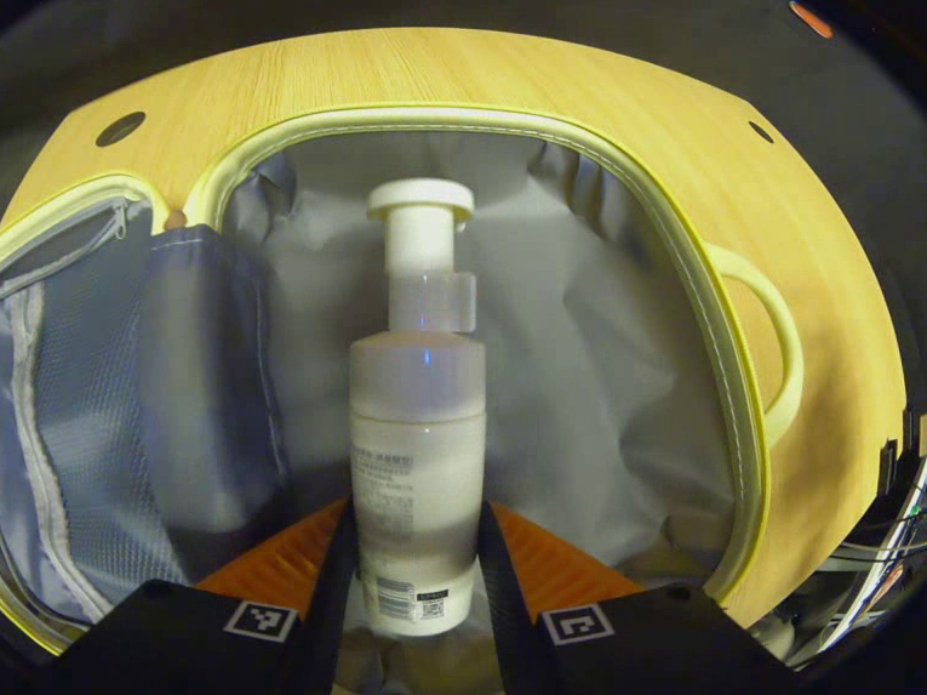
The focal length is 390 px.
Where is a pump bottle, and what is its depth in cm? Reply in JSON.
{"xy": [416, 444], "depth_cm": 10.6}
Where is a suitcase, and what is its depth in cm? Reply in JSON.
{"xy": [740, 396], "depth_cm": 13.0}
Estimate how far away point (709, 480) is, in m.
0.14
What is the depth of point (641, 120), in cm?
27.4
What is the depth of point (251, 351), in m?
0.15
